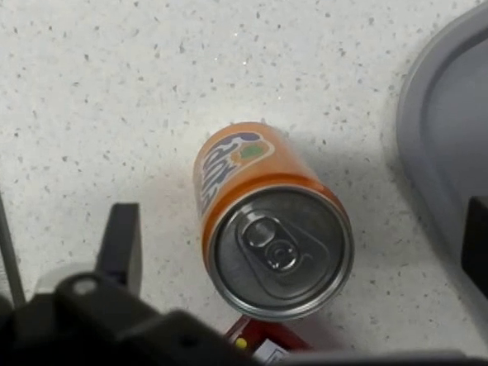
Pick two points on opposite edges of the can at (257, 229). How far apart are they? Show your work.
Physical size ≈ 5.4 cm
Edge pixels: (209, 273), (315, 177)
Apparent size = √((315 - 209)² + (273 - 177)²) = 143 px
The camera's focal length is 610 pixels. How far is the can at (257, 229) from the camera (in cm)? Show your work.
Distance from the camera = focal length · physical size / apparent size = 610 · 5.4 / 143 = 23.0 cm
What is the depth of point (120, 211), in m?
0.150
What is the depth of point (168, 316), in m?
0.100
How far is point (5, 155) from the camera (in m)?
0.318
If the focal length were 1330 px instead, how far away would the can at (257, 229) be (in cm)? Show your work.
Distance from the camera = focal length · physical size / apparent size = 1330 · 5.4 / 143 = 50.2 cm
